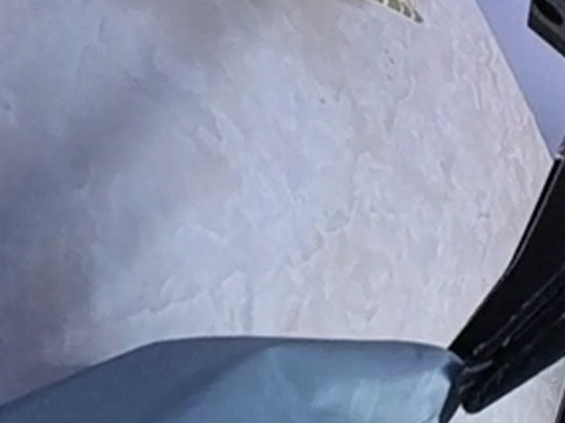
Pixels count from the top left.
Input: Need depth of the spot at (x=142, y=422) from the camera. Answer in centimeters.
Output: 9.9 centimeters
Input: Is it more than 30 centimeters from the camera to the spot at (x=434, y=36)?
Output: Yes
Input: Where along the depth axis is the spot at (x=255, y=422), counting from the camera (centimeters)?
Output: 10.9 centimeters
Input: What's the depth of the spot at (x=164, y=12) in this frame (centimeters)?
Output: 25.8 centimeters
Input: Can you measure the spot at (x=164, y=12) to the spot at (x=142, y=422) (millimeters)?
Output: 194 millimeters
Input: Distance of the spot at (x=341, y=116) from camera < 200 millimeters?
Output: No
